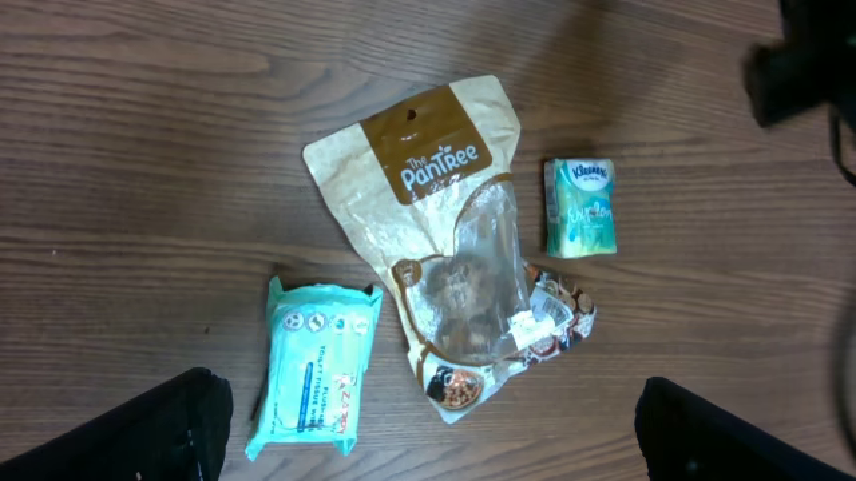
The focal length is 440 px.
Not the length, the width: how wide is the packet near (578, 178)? 4.8 centimetres
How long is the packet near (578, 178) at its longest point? 7.2 centimetres
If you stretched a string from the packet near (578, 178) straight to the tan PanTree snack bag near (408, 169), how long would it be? 13.0 centimetres
